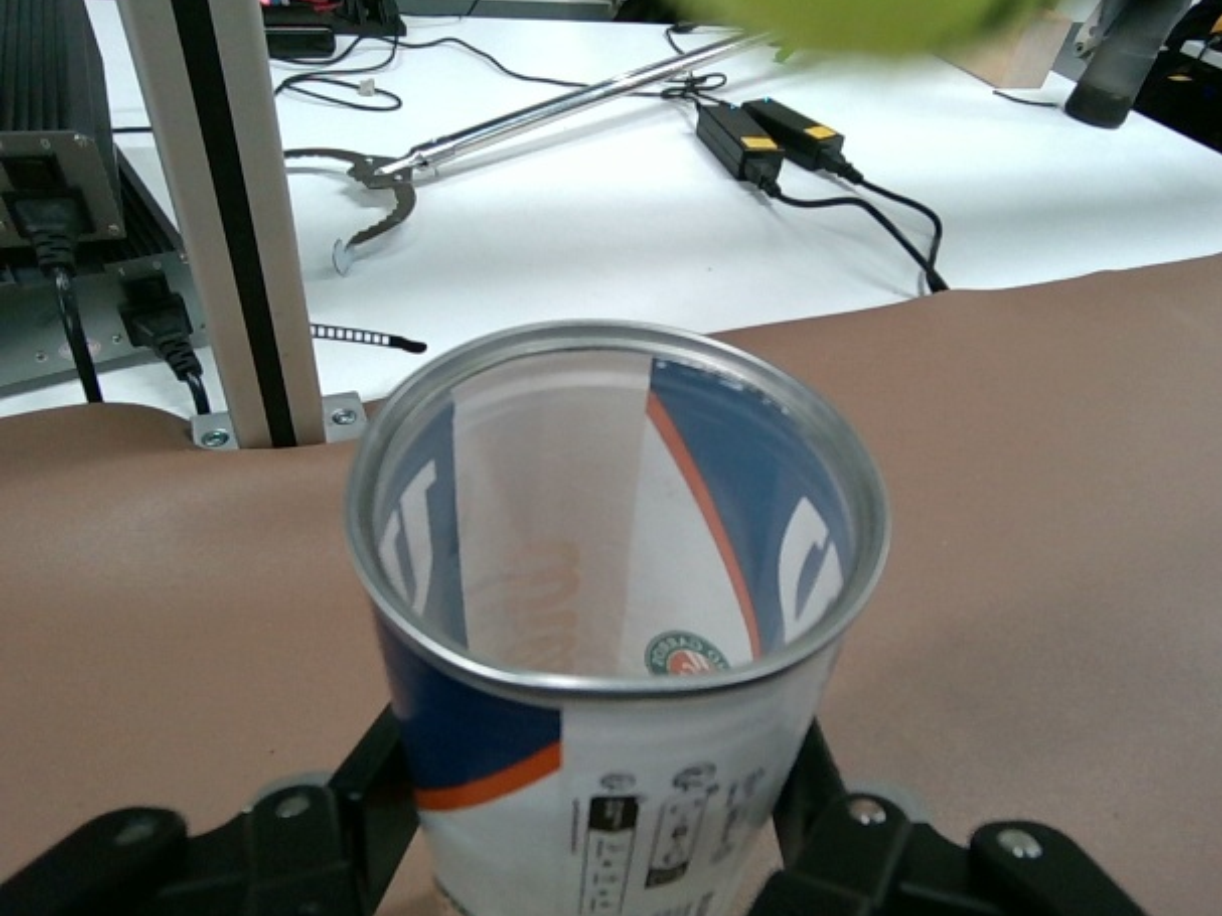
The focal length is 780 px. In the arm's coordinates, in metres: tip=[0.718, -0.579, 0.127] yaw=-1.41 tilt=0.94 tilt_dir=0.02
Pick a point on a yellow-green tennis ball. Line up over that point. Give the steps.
Yellow-green tennis ball: pixel (842, 13)
Going straight down, the gripper lands: below the picture
Gap right in the picture: about 0.041 m
Gap up in the picture: about 0.137 m
Picture right, in the arm's axes = (cos(yaw), sin(yaw)) = (cos(-1.41), sin(-1.41)) = (0.160, -0.987)
Picture up, in the arm's axes = (-sin(yaw), cos(yaw)) = (0.987, 0.160)
Move = gap right * picture right + gap up * picture up = 0.041 * (0.160, -0.987) + 0.137 * (0.987, 0.160) = (0.142, -0.019) m
New position = tip + move = (0.718, -0.579) + (0.142, -0.019) = (0.860, -0.598) m
Length of the move = sqrt(0.142^2 + (-0.019)^2) = 0.143 m
Lined up to begin with (within 0.02 m)? 0.143 >= 0.02, so no
